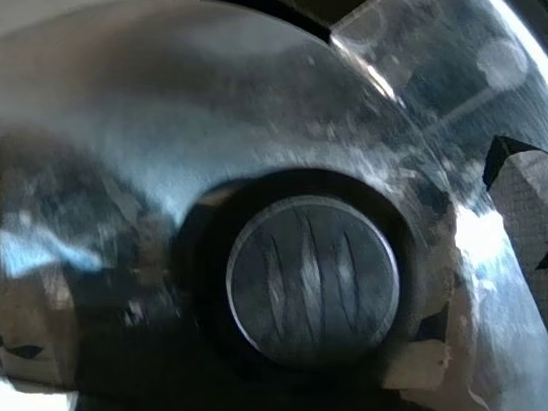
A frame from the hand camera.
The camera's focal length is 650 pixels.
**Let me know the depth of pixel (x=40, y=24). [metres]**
Approximately 0.132m.

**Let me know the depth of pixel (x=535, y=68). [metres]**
Approximately 0.141m.

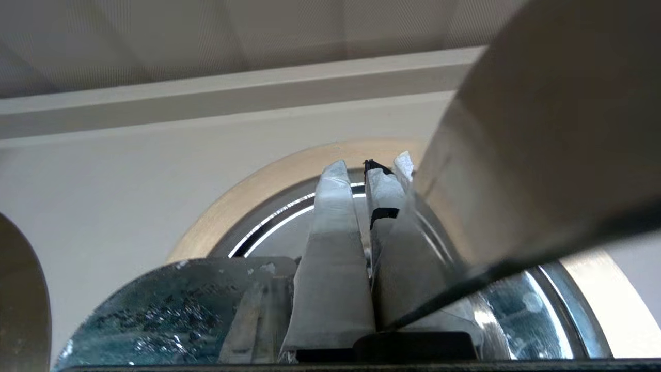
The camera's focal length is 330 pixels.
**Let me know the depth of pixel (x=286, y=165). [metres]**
Approximately 0.220m.

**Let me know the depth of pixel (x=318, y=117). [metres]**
Approximately 0.248m.

